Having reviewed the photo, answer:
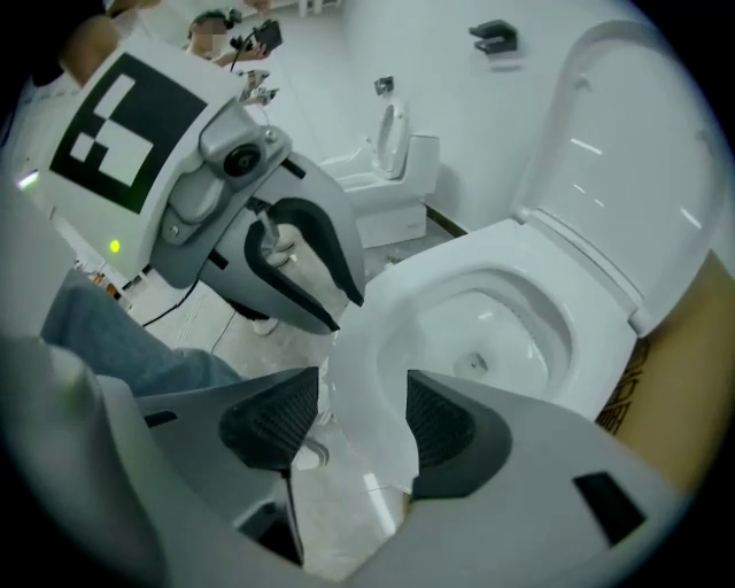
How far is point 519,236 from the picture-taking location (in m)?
0.30

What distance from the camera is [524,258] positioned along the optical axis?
28.3 cm

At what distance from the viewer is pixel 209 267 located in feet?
0.32

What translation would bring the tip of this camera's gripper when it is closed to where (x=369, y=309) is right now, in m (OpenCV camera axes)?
(0.014, -0.021, 0.138)

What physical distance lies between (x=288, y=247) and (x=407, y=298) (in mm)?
1278

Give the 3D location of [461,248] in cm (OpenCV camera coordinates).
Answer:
(18.5, -7.4, 30.3)

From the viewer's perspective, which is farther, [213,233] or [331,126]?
[331,126]

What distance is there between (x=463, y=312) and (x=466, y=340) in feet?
0.31

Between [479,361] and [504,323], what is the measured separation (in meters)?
0.14

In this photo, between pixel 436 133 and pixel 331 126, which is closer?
pixel 436 133

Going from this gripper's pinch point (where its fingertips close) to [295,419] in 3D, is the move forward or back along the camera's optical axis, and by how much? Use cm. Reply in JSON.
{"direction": "back", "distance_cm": 5.2}

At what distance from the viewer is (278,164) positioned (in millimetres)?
102

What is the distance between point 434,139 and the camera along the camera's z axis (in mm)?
685

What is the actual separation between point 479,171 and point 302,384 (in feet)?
3.54

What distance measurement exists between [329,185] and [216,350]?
109.4 cm

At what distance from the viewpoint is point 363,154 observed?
1.44 metres

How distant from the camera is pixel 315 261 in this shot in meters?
1.11

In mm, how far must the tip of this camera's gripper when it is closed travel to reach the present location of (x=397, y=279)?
184

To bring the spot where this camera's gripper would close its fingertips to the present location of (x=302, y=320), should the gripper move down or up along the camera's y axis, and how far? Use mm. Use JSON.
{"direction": "up", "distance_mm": 28}

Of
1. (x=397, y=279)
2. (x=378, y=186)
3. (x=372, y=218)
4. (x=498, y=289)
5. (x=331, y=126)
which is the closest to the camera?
(x=397, y=279)

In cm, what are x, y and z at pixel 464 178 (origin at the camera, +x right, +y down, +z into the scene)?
(56.9, -61.7, 81.2)

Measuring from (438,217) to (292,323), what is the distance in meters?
1.35

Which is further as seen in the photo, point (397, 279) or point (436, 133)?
point (436, 133)

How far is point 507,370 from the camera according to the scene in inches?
12.57

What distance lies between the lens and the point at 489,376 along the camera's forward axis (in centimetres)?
36.2

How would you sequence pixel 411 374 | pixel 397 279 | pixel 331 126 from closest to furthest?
pixel 411 374
pixel 397 279
pixel 331 126

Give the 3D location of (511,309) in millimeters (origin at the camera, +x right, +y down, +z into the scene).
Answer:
(345, 53, 334)
